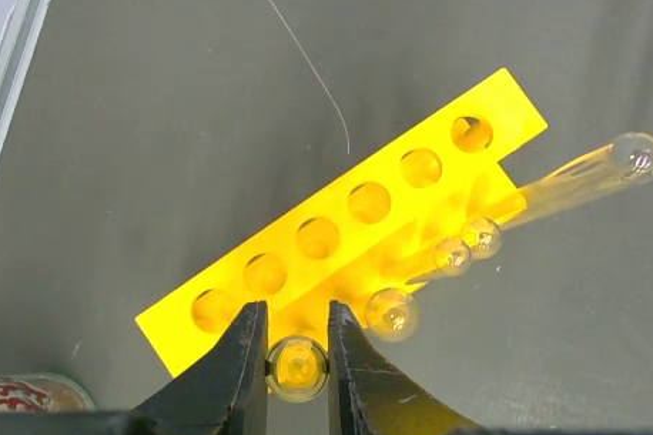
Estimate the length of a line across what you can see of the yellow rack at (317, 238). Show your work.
Actual size ≈ 22.5 cm
Edge pixels: (170, 371), (544, 121)
Size in pixels = √((544 - 170)² + (371 - 121)²) = 450 px
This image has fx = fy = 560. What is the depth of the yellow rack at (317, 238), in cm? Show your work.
Distance = focal length × actual size / size in pixels = 560 × 22.5 / 450 = 28.0 cm
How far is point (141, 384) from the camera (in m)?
0.363
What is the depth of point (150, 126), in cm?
38.2
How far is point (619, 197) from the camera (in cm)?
36.8
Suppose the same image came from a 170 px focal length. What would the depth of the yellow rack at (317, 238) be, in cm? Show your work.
Distance = focal length × actual size / size in pixels = 170 × 22.5 / 450 = 8.5 cm
